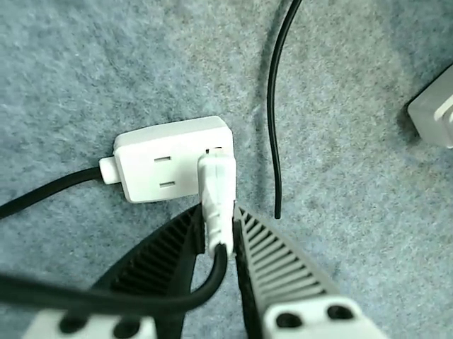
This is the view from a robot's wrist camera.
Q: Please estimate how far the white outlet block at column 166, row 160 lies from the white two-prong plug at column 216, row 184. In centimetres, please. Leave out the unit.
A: 2.9
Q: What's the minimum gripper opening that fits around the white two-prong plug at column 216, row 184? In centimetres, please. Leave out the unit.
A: 1.2
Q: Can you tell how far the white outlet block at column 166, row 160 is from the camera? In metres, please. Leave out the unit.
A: 0.133
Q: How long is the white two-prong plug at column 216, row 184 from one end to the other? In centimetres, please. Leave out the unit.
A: 3.4
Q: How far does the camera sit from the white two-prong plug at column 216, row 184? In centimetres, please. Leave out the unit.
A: 11.6
